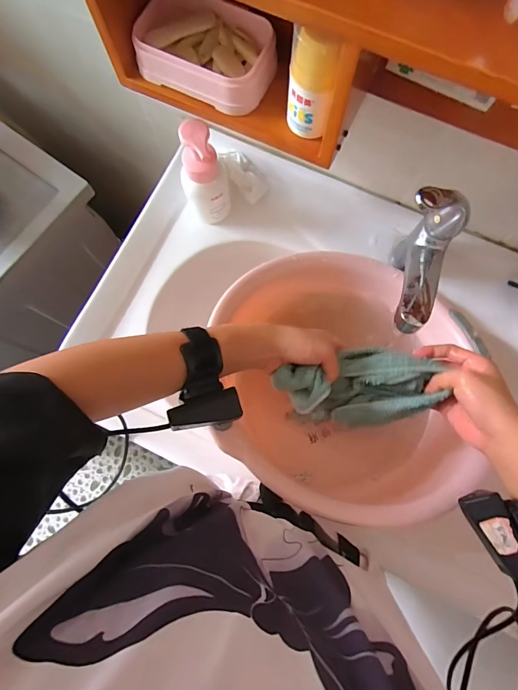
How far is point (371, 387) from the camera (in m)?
0.391
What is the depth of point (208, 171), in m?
0.476
